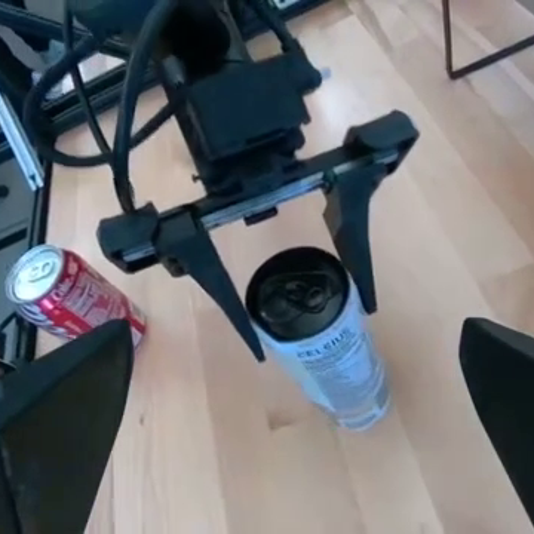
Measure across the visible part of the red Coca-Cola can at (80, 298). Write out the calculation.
True span ≈ 6.0 cm
Edge pixels: (51, 333), (100, 276)
Span in pixels = √((100 - 51)² + (333 - 276)²) = 75 px
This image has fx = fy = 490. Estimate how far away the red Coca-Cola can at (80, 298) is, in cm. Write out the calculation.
Depth = focal length × true span / span in pixels = 490 × 6.0 / 75 = 39.2 cm
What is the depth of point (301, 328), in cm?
23.9
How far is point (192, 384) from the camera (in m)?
0.42
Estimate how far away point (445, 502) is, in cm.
30.4
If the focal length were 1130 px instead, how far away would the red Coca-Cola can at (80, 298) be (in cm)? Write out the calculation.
Depth = focal length × true span / span in pixels = 1130 × 6.0 / 75 = 90.4 cm
